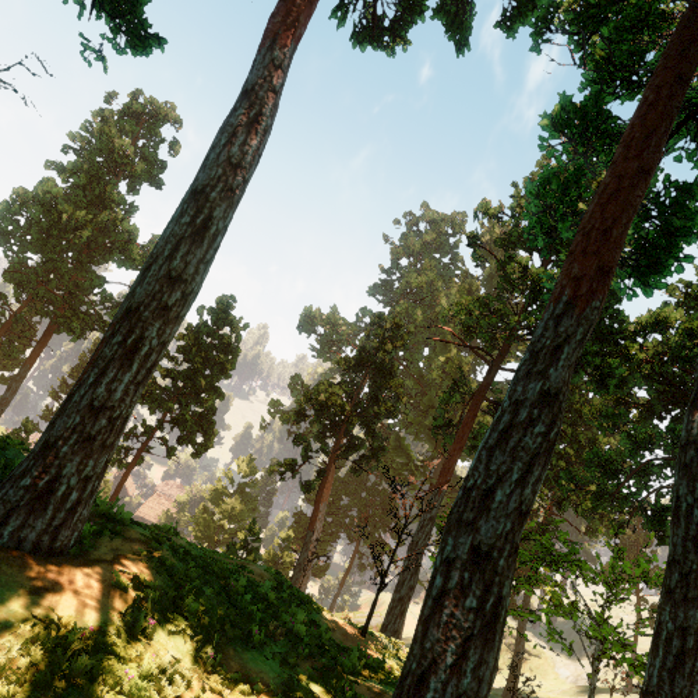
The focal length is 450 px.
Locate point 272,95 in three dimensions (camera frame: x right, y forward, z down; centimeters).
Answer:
(-155, 911, -515)

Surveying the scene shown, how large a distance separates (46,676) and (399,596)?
2108 cm

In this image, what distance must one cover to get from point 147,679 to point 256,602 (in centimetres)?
499

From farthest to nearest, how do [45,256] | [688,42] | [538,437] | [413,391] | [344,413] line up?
[413,391], [45,256], [344,413], [688,42], [538,437]

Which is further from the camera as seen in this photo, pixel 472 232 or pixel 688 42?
pixel 472 232

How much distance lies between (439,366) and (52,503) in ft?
185

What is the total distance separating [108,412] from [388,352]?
30431 millimetres

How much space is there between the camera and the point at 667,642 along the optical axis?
342 inches

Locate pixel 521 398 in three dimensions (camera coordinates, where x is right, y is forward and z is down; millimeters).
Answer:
(1488, 3863, 430)

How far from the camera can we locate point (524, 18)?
16.3 m

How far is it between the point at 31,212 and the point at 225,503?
36.2 meters

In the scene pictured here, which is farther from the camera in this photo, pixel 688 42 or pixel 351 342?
pixel 351 342

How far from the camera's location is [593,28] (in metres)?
8.98

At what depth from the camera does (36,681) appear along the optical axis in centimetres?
468

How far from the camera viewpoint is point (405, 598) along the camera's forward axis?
22.8 m

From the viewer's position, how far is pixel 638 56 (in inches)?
306

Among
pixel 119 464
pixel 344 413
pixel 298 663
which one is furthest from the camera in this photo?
pixel 119 464

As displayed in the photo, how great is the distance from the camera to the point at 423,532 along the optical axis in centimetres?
2396

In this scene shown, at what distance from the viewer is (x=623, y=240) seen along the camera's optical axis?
4.49m

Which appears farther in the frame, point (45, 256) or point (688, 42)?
point (45, 256)

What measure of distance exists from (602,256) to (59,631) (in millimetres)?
7553

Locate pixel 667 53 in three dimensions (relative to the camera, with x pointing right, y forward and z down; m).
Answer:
(3.84, 5.40, -3.55)

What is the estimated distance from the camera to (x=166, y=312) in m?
7.87
